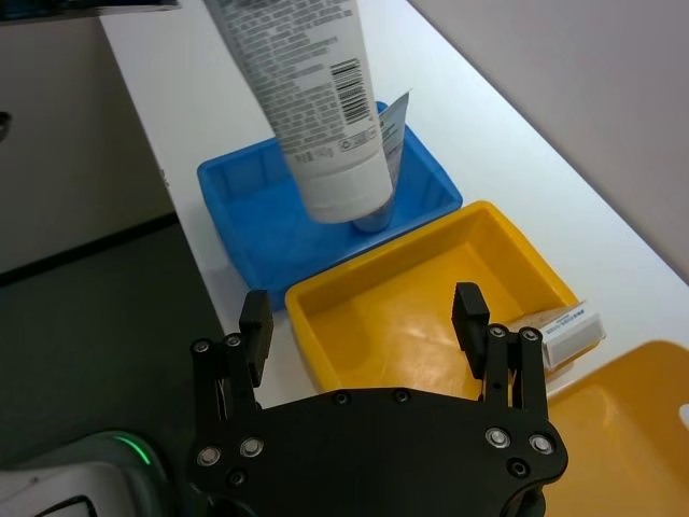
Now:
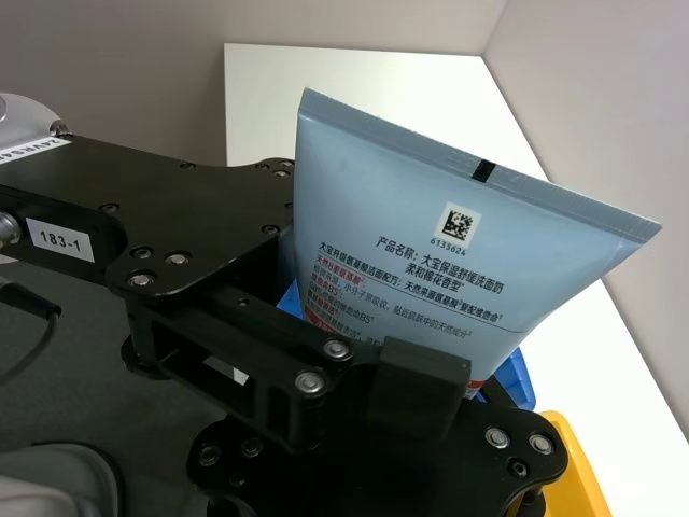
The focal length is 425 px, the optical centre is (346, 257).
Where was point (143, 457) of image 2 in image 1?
[167, 425]
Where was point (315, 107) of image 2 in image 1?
out of view
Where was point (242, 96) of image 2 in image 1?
[126, 42]
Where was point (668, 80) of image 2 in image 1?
out of view
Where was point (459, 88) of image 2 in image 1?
out of view
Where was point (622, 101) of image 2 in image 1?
out of view
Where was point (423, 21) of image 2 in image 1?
out of view
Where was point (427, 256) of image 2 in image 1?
out of view
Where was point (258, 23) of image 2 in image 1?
out of view
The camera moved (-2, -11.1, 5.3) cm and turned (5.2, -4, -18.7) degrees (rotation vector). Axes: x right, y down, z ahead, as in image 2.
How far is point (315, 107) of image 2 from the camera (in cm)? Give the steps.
Match in image 1: out of view, so can't triangulate
Depth by eye: about 9.2 cm
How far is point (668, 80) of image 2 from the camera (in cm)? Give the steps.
Match in image 1: out of view, so can't triangulate
Depth by eye: about 43.9 cm
